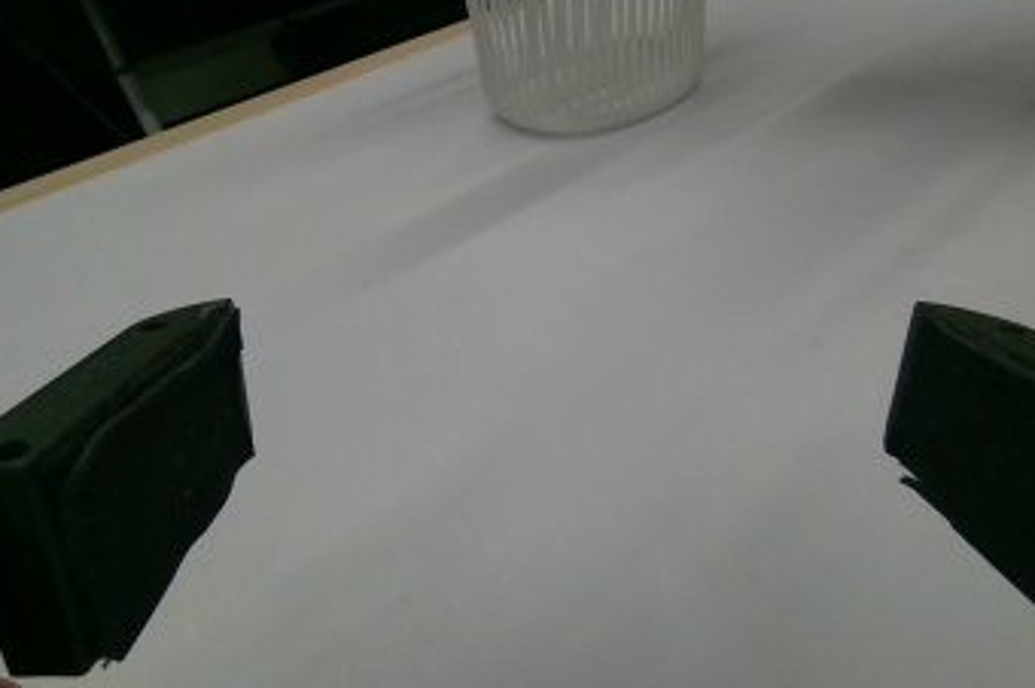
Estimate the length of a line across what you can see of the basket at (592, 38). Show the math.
Real span ~ 11.9 cm
Edges: (476, 47), (701, 47)
Span in pixels = 701 - 476 = 225 px
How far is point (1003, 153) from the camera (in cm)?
29.0
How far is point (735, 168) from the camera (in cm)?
30.7
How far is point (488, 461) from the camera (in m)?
0.196
